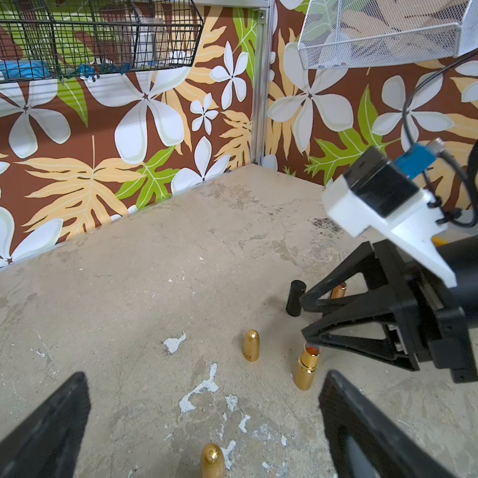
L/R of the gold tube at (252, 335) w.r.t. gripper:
right
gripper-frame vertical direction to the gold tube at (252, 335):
down
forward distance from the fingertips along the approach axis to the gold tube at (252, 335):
16.6 centimeters
